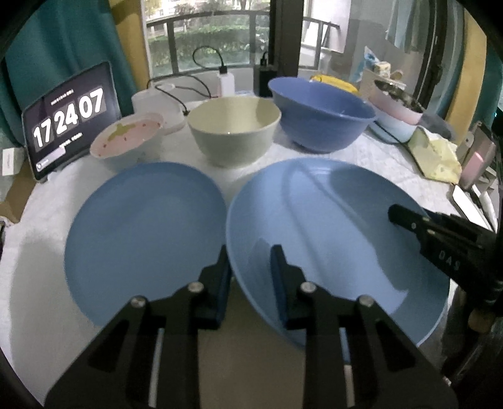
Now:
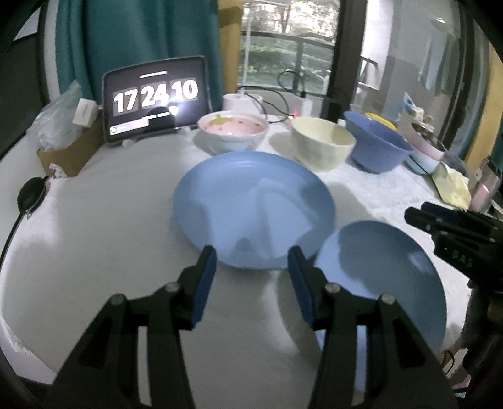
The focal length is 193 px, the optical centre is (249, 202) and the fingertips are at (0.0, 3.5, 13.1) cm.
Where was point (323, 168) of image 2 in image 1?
[241, 162]
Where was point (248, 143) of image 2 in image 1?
[137, 156]
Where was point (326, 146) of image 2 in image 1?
[228, 136]
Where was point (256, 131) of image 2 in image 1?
[147, 136]
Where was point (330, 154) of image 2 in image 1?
[240, 144]
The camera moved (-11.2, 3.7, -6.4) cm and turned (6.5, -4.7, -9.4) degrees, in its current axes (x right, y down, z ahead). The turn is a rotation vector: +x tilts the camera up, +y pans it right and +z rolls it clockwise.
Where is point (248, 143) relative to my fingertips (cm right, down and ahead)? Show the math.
Same point in image 1: (137, 156)
Lens distortion: too large to triangulate
Depth ≈ 28.5 cm
Right of the camera ≈ -0.2 cm
Down from the camera ≈ -9.0 cm
Offset = (right, down, depth) - fingertips = (-0.2, -9.0, 28.5) - (0.0, 3.5, 13.1) = (-0.2, -12.5, 15.4) cm
Between the fingers? no
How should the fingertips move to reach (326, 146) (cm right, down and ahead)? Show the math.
Same point in image 1: (228, 136)
Lens distortion: too large to triangulate
Depth ≈ 26.2 cm
Right of the camera ≈ 11.3 cm
Down from the camera ≈ -8.3 cm
Offset = (right, down, depth) - fingertips = (11.3, -8.3, 26.2) - (0.0, 3.5, 13.1) = (11.3, -11.8, 13.1) cm
Between the fingers? no
